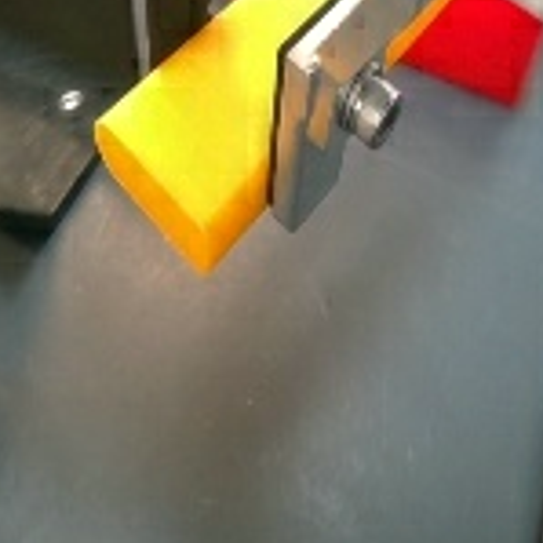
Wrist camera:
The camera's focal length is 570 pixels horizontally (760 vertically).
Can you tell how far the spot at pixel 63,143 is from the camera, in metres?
0.260m.
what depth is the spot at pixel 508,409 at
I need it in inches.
8.8in.
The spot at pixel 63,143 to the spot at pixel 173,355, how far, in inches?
3.9in.
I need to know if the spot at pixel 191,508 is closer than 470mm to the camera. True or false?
True.
